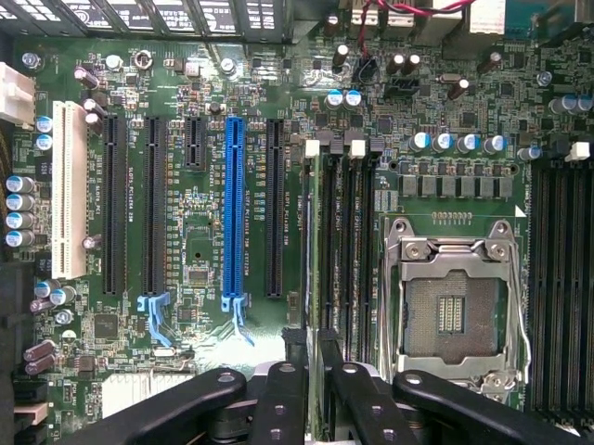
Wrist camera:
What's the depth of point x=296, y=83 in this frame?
Approximately 0.192 m.

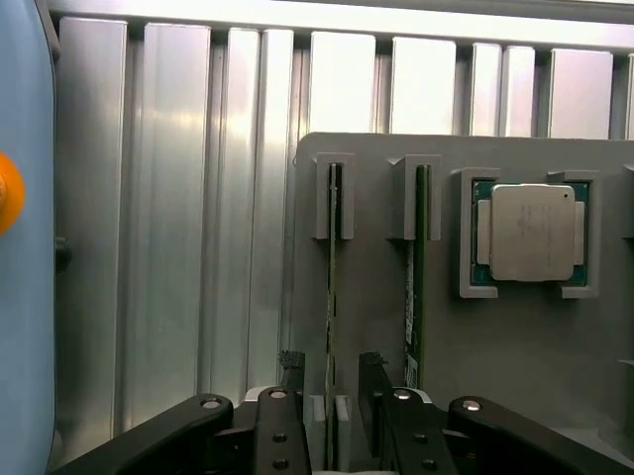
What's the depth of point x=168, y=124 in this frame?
Approximately 0.187 m.

